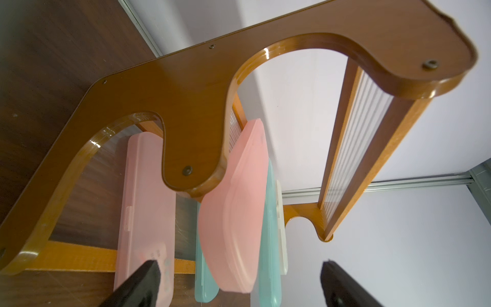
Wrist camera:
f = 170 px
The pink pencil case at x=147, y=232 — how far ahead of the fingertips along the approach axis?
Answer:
around 9.1 cm
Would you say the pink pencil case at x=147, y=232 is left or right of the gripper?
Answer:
left
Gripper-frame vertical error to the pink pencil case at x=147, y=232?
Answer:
down: 7.4 cm
